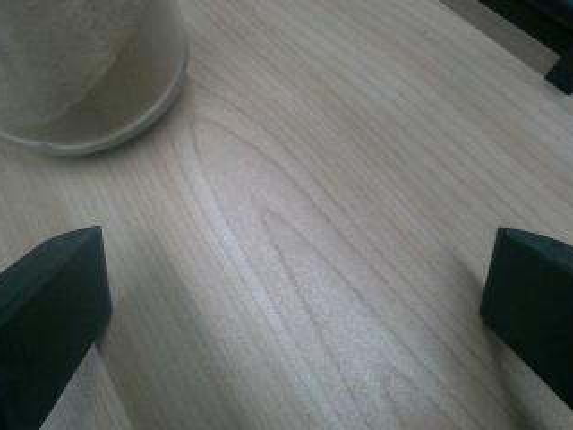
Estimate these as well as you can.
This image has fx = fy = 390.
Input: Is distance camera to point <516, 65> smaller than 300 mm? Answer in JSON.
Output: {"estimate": true}
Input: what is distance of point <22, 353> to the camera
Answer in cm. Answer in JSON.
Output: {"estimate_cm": 5.8}
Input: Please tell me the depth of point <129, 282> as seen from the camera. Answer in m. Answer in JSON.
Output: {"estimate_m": 0.107}
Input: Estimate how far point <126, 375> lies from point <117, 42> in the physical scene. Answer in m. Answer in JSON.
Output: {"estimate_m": 0.086}
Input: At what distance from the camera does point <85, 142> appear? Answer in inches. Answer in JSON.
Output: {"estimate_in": 4.4}
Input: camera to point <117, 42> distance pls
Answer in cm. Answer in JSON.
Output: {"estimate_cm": 9.7}
